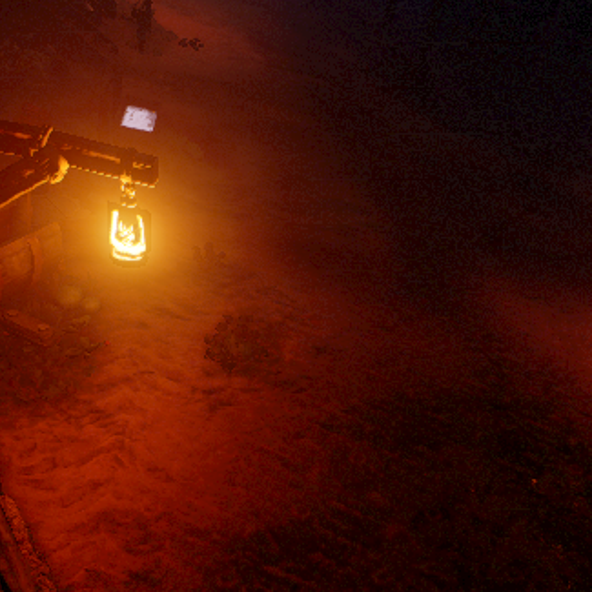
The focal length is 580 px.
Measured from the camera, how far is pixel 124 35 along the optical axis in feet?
53.2

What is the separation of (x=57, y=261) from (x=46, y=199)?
2.32 m

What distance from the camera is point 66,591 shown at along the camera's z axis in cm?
448

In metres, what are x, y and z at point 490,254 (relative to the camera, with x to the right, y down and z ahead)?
(3.71, -0.75, 10.95)

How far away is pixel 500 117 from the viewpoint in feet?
59.7

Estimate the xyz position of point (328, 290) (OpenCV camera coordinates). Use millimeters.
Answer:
(523, -32, 8771)

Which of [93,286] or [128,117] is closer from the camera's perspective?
[93,286]

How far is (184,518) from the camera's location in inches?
204

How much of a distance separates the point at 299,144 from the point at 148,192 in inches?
178

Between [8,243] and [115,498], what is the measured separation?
238 cm

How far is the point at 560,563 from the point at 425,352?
3365 mm

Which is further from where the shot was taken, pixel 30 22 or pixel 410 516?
pixel 30 22

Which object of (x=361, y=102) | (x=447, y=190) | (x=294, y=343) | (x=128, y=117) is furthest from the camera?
(x=361, y=102)

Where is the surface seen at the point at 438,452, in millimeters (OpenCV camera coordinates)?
(1656, 1819, 6419)

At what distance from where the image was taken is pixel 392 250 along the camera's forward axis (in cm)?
1023

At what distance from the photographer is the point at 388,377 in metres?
7.35

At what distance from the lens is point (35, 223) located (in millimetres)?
7565

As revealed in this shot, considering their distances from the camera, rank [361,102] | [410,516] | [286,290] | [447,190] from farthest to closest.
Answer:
1. [361,102]
2. [447,190]
3. [286,290]
4. [410,516]

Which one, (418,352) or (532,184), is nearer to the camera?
(418,352)

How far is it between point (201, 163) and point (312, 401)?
20.0 feet

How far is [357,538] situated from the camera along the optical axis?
5283 mm

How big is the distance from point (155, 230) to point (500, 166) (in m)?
9.65

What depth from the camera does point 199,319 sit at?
7.63 meters
